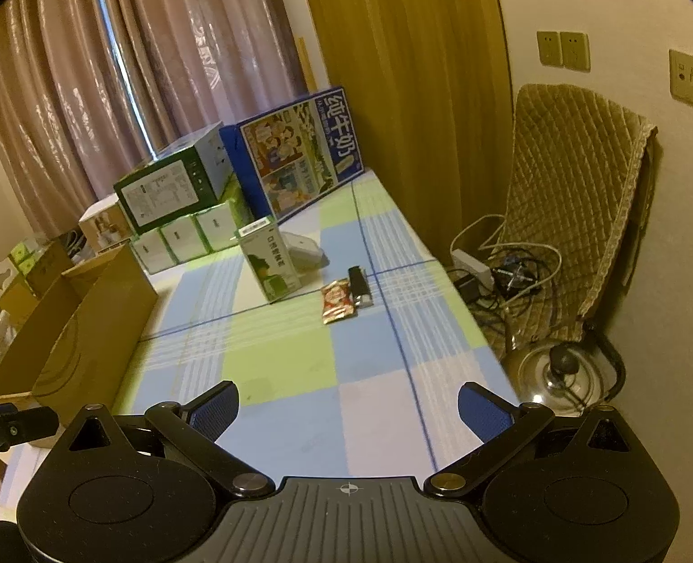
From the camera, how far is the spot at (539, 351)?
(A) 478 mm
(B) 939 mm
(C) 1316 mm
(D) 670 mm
A
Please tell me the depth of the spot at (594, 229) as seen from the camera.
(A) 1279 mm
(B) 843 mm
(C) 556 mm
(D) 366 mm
C
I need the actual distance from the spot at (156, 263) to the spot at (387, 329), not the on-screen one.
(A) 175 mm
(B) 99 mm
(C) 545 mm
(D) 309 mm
C
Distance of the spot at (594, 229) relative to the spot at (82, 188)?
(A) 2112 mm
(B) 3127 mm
A
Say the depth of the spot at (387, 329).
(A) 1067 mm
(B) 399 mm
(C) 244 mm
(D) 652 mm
B
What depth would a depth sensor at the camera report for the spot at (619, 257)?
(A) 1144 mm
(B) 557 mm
B
